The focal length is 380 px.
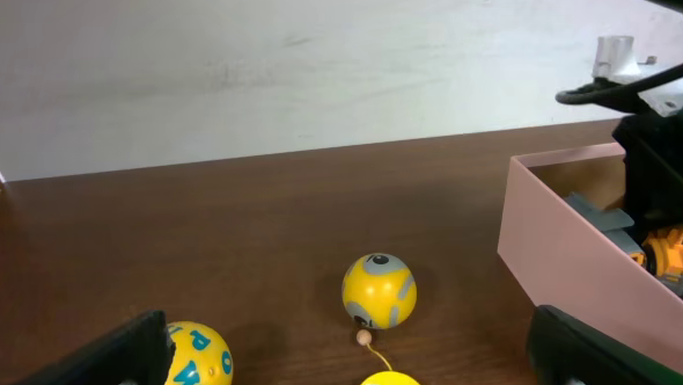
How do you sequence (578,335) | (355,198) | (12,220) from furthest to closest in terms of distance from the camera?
(12,220) > (355,198) > (578,335)

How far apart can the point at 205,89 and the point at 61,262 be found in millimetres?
296

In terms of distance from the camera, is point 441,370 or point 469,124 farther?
point 469,124

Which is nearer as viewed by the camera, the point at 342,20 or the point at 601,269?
the point at 601,269

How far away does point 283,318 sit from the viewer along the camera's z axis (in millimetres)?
319

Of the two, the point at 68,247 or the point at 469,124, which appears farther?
the point at 469,124

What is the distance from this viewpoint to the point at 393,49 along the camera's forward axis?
553 mm

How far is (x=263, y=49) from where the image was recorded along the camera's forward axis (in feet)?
1.798

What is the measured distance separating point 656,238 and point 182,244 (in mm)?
448

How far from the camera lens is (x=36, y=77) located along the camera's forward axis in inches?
22.03

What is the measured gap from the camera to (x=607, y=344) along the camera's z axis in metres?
0.068

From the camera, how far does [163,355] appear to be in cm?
9.4

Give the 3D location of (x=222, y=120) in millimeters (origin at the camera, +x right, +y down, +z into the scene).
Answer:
(-186, -114, 597)

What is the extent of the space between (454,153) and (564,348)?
0.503 meters

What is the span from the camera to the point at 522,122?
0.614m

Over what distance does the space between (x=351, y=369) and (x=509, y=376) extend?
110 millimetres

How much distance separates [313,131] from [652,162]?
0.465 meters

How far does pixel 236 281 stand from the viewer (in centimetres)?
36.7

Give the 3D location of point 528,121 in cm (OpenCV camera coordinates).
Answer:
(31.2, -11.9, 61.5)

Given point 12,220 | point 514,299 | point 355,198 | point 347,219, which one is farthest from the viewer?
point 12,220

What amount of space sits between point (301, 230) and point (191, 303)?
5.38 inches

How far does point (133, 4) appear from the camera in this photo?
0.517 meters

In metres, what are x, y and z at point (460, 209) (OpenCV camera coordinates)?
(0.138, 0.019, 0.431)
